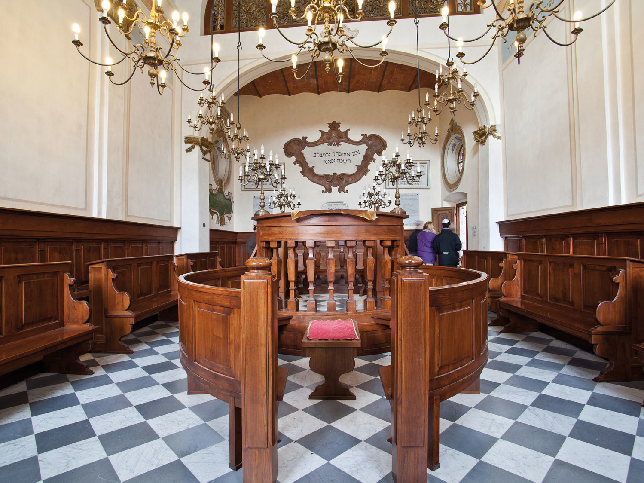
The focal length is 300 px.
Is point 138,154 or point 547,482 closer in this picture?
point 547,482

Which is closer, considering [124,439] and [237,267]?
[124,439]

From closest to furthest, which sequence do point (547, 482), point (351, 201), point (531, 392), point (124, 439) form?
1. point (547, 482)
2. point (124, 439)
3. point (531, 392)
4. point (351, 201)

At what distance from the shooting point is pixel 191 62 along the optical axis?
7.51 metres

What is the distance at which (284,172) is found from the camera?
11194mm

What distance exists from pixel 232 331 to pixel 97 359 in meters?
2.69

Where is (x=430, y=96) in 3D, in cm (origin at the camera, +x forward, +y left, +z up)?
(1014, -363, 488)

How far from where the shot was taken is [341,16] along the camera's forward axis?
3222 millimetres

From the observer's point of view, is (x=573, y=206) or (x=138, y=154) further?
(x=138, y=154)

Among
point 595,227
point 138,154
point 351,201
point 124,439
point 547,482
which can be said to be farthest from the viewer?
point 351,201

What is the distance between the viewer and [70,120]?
4353 mm

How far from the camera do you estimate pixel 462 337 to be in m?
1.66

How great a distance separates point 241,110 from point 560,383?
475 inches

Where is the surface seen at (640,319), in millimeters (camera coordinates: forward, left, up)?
(2607, -2721, -665)

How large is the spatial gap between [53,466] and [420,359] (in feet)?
6.57

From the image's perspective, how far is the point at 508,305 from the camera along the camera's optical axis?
3981 millimetres

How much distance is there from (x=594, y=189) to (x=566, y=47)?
8.08 ft

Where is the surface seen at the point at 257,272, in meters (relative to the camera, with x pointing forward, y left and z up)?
(1.40, 0.30, -0.14)

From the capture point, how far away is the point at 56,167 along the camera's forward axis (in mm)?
4154

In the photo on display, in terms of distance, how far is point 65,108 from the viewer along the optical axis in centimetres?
428

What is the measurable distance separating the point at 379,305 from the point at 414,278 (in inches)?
80.5

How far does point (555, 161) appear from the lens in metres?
5.26

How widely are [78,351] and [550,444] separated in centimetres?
374
